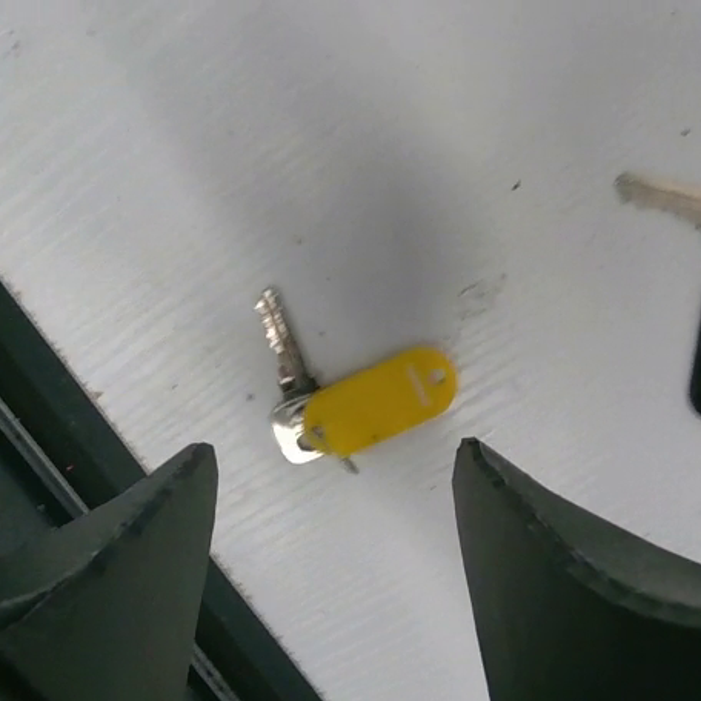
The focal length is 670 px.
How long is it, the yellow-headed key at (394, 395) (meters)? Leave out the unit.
0.048
